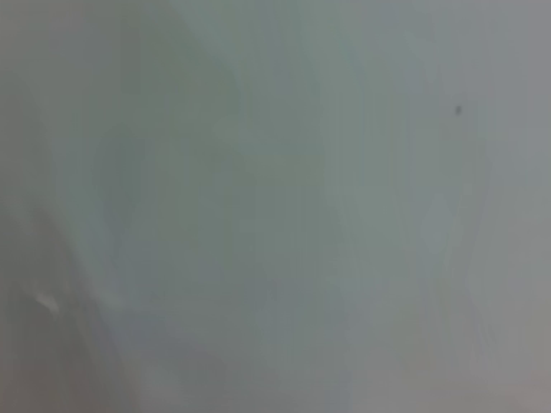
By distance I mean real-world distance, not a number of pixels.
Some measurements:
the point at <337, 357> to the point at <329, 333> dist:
0.5 inches
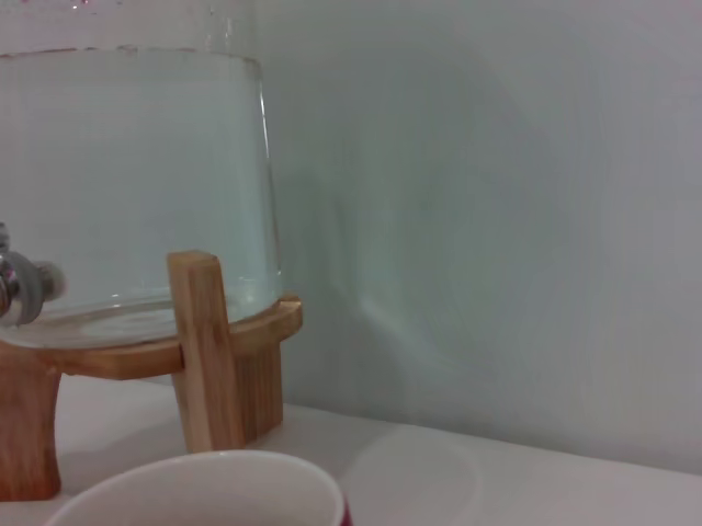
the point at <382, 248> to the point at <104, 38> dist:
8.7 inches
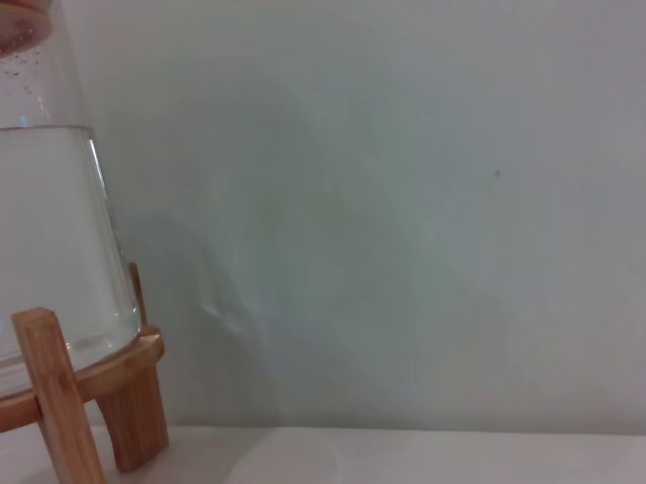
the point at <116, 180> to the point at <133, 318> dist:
6.3 inches
